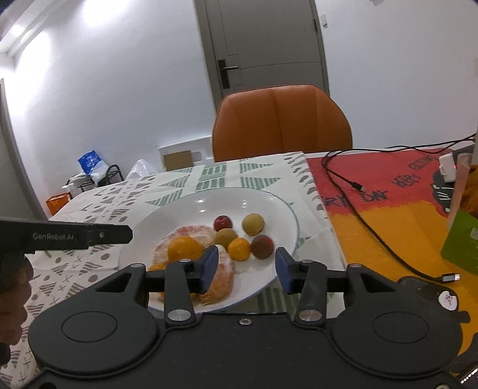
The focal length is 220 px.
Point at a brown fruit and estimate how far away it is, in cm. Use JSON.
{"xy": [263, 245], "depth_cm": 23.2}
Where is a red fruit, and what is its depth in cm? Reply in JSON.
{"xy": [221, 222], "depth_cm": 28.3}
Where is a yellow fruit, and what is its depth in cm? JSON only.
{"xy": [239, 247], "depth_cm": 23.3}
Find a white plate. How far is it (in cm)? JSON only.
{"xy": [198, 208], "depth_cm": 31.8}
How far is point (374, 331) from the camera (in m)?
0.044
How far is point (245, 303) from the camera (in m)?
0.196
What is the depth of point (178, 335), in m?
0.048
